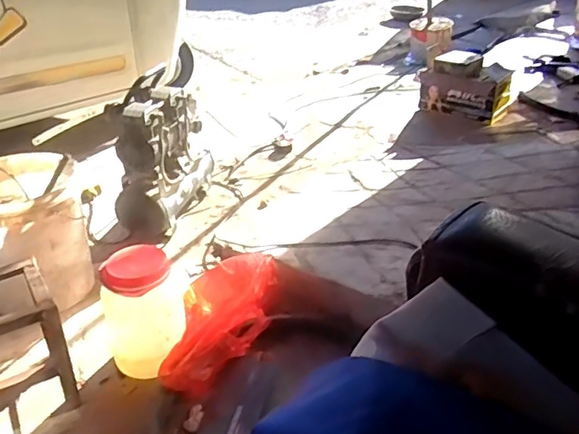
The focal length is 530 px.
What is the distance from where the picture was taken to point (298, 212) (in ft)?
5.872

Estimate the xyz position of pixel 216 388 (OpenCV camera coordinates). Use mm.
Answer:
(-160, 376, 1188)

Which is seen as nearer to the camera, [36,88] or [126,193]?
[126,193]

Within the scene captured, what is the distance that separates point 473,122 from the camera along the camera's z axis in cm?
230.8

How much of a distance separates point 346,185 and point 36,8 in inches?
58.41

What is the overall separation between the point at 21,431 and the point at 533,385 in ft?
3.299

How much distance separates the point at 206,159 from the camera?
1885mm

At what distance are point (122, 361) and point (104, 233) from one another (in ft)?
2.115

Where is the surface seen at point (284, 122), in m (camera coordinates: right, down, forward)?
(-0.023, -0.455, 2.545)

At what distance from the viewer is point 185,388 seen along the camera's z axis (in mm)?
1150

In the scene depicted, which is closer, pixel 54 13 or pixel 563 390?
pixel 563 390

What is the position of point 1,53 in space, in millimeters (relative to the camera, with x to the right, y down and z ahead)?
(-1189, -676, 2210)

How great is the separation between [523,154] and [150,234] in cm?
126.7

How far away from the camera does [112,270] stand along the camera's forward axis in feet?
3.733

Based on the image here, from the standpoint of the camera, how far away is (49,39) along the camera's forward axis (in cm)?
228.6

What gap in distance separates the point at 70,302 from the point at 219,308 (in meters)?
0.456

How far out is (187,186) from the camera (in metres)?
1.766

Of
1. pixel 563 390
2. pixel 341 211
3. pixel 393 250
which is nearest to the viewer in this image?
pixel 563 390

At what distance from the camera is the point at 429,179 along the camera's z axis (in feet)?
5.635

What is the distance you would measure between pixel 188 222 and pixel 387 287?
780mm

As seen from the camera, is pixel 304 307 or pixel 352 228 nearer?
pixel 304 307

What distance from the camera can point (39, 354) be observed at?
129.8 centimetres

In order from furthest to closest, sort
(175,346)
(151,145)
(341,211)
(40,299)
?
(341,211), (151,145), (175,346), (40,299)
